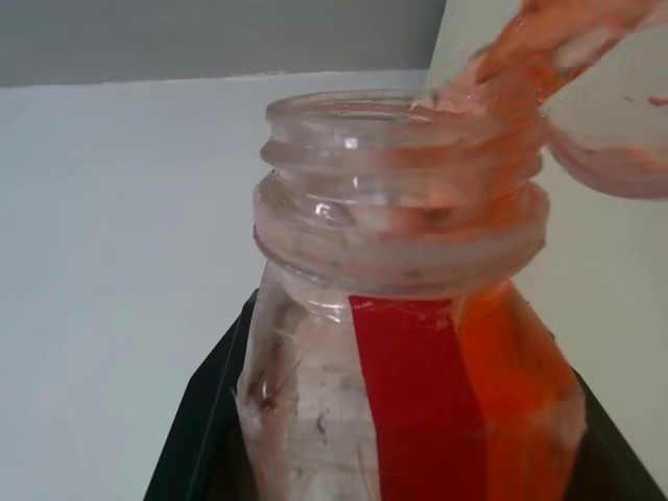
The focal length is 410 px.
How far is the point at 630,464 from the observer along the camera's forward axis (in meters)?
0.066

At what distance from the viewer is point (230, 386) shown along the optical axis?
6.9 cm

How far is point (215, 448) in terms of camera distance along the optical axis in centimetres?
6.1

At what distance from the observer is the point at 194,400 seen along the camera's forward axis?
0.068 meters
